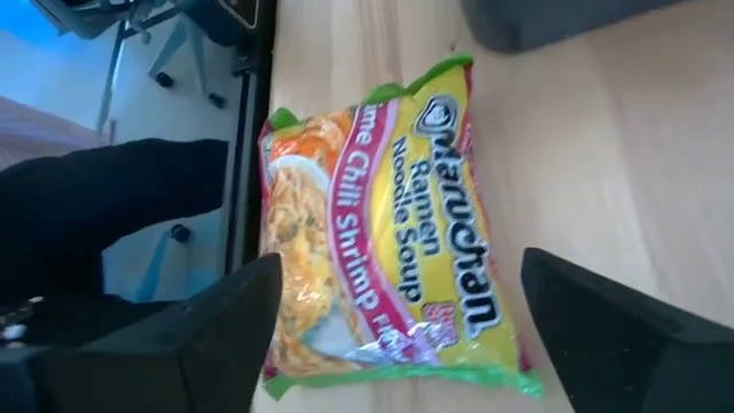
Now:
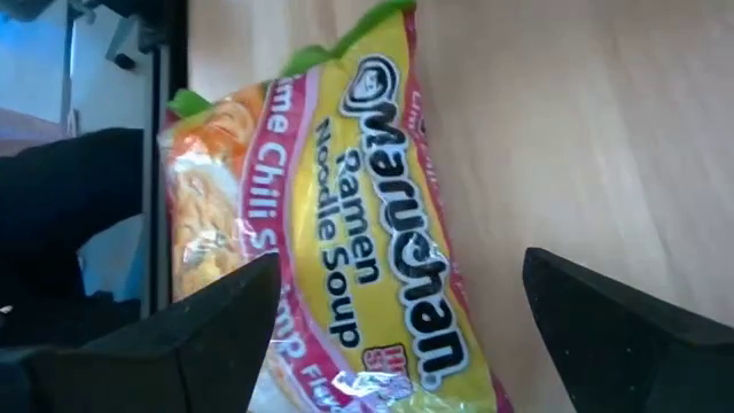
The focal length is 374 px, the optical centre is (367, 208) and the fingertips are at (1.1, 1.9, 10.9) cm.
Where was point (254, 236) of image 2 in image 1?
[340, 219]
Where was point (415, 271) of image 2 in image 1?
[465, 250]
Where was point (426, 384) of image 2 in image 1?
[468, 333]
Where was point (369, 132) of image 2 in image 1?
[437, 149]
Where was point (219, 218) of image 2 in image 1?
[312, 204]
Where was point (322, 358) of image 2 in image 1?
[391, 309]
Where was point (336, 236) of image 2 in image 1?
[408, 220]
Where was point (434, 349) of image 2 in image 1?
[476, 307]
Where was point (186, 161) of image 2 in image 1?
[285, 160]
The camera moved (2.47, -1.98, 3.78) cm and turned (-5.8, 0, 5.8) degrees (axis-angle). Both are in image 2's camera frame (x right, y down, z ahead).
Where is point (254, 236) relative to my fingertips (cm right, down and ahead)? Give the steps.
Match in image 1: (340, 219)
Lens distortion: small
Without the rotation = (340, 219) rotated by (5.8, 0, -5.8) degrees = (339, 184)
Shift in x = 339 - 254 = 85 px
Pixels from centre = 339 - 367 = -28 px
Depth = (focal length * move right - pixels from centre * move ahead) / shift = (374 * 2.47 - (-28) * 3.78) / 85 = (923.78 - (-105.84)) / 85 = 1029.62 / 85 = 12.1 cm
Right of the camera = (x - centre x) * depth / focal length = (254 - 367) * 12.1 / 374 = -3.7 cm
Down from the camera = (y - centre y) * depth / focal length = (236 - 208) * 12.1 / 374 = 0.9 cm
Offset = (right, down, depth) - fingertips = (-3.7, 0.9, 12.1) - (1.1, 1.9, 10.9) = (-4.8, -1.0, 1.2) cm
If I closed now, would that point be between the fingertips? maybe
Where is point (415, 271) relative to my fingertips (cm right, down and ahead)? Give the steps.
Match in image 1: (465, 250)
Lens distortion: small
Without the rotation = (465, 250) rotated by (5.8, 0, -5.8) degrees = (466, 202)
Shift in y = 202 - 271 = -69 px
Pixels from centre = 202 - 208 = -6 px
Depth = (focal length * move down - pixels from centre * move ahead) / shift = (374 * (-1.98) - (-6) * 3.78) / (-69) = (-740.52 - (-22.68)) / (-69) = -717.84 / (-69) = 10.4 cm
Right of the camera = (x - centre x) * depth / focal length = (415 - 367) * 10.4 / 374 = 1.3 cm
Down from the camera = (y - centre y) * depth / focal length = (271 - 208) * 10.4 / 374 = 1.8 cm
Offset = (right, down, depth) - fingertips = (1.3, 1.8, 10.4) - (1.1, 1.9, 10.9) = (0.2, -0.1, -0.5) cm
If I closed now, would that point be between the fingertips? yes
